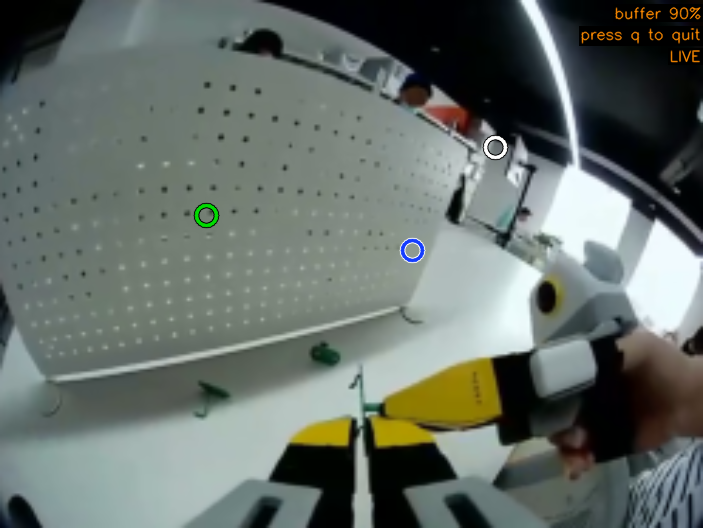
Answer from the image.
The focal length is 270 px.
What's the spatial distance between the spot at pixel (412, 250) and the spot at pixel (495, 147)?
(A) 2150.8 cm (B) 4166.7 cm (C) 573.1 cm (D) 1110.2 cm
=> C
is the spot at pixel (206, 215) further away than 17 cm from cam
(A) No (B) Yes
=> B
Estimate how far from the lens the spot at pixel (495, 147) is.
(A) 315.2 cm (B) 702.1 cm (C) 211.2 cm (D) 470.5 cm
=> D
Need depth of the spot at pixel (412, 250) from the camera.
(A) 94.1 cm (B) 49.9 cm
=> B
